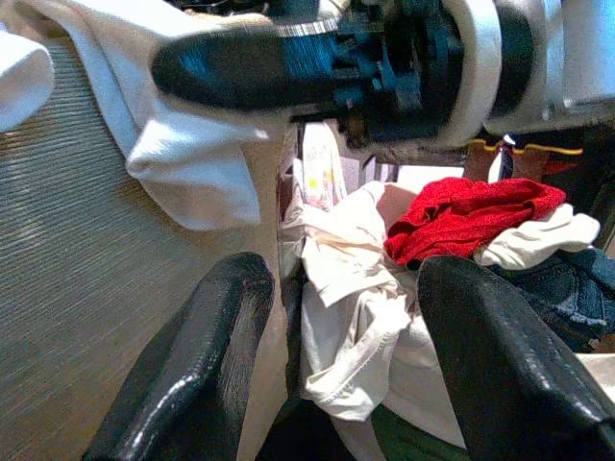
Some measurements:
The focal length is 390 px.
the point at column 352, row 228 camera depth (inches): 20.3
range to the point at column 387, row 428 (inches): 18.6
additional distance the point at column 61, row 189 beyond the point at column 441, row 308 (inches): 2.0
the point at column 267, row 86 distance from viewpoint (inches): 5.0
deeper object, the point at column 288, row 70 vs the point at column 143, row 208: point at column 143, row 208
